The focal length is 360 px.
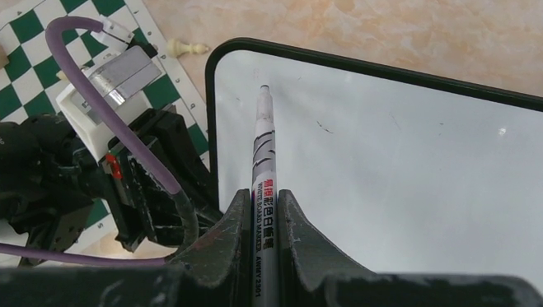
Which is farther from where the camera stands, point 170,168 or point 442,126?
point 170,168

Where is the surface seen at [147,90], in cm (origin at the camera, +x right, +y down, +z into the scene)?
(-15.3, -7.7, 44.0)

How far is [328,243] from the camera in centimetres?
9.0

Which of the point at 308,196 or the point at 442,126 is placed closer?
the point at 442,126

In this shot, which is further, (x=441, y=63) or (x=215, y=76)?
(x=441, y=63)

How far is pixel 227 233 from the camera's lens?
9.4 centimetres

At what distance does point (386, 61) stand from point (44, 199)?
14.08 inches

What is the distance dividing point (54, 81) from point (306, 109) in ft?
1.32

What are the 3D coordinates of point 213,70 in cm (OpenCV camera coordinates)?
(-3.2, -4.7, 20.0)

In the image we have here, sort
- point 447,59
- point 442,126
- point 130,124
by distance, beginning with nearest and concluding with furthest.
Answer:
point 442,126
point 130,124
point 447,59

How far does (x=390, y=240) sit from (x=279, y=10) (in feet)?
0.99

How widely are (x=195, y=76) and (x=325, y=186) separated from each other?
0.865 feet

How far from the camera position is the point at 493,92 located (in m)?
0.16

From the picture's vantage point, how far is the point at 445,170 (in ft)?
0.64

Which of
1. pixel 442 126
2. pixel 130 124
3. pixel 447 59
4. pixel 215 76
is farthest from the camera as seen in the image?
pixel 447 59

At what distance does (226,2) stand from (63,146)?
0.27 m

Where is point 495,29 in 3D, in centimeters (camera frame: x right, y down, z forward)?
(24.8, -13.7, 38.3)

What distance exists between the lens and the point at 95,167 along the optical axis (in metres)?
0.26

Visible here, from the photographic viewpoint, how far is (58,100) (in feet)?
0.70

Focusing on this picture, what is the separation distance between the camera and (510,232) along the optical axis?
0.21 m

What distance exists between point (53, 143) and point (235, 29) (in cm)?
24.7

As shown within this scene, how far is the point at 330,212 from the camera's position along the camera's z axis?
0.25 m

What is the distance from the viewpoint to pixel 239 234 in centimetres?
9.4
